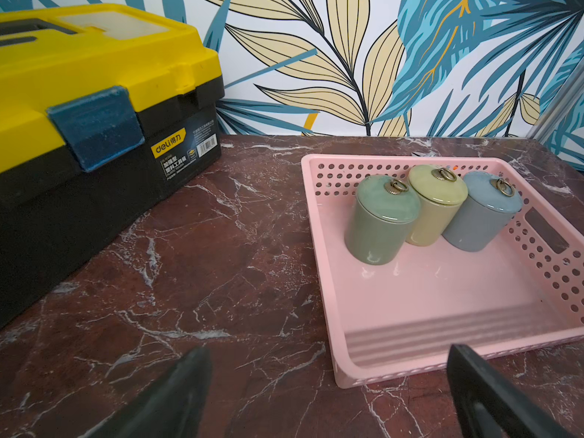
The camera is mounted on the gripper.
Looking at the yellow-green canister at (441, 188) and the pink basket at (538, 291), the one lying farther from the gripper's fingertips is the pink basket.
Increasing the gripper's distance from the olive-green tea canister at (387, 206) requires a lateral move to the left.
Looking at the image, the pink basket at (538, 291) is positioned relative to the olive-green tea canister at (387, 206) in this vertical direction: down.
